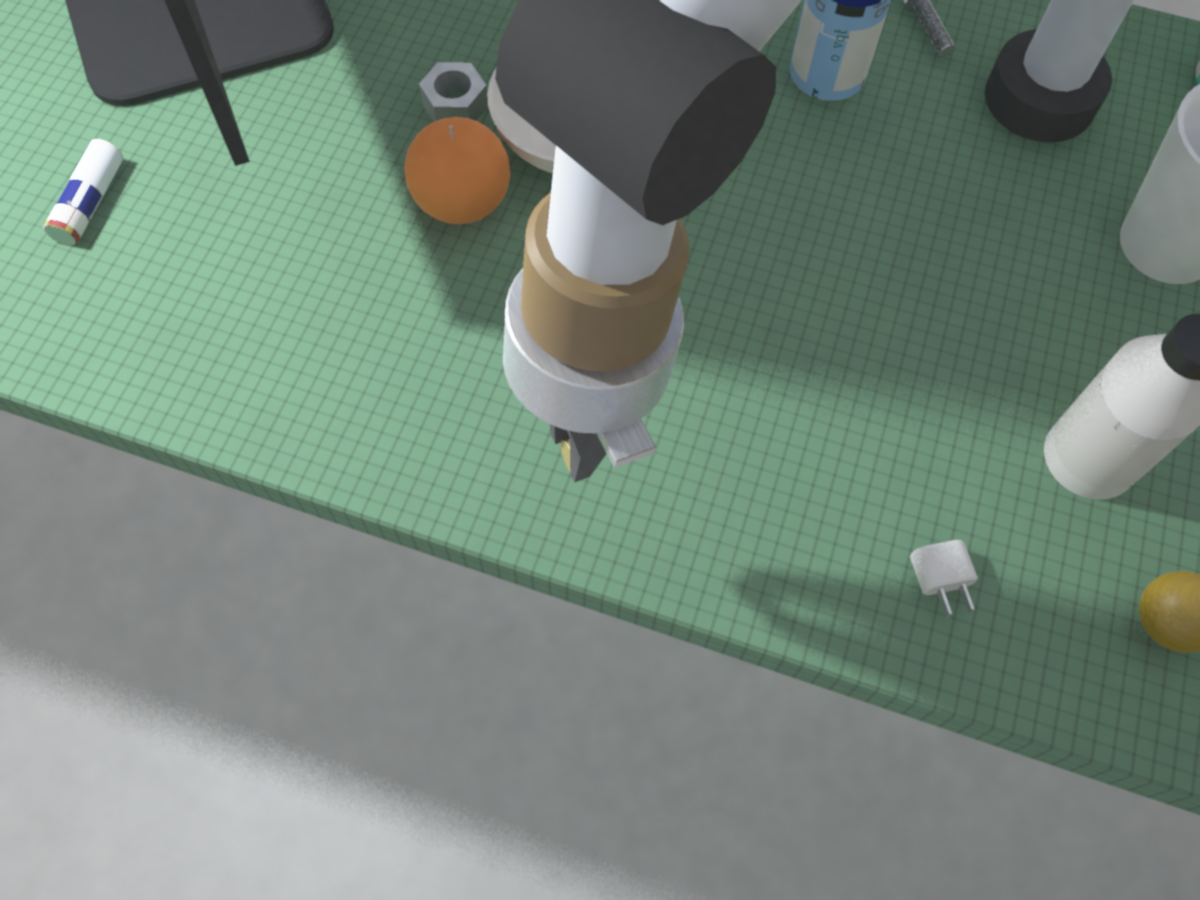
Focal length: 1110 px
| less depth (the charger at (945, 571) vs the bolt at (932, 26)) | charger |
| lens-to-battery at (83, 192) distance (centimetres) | 70 |
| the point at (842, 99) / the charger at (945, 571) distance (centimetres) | 34 |
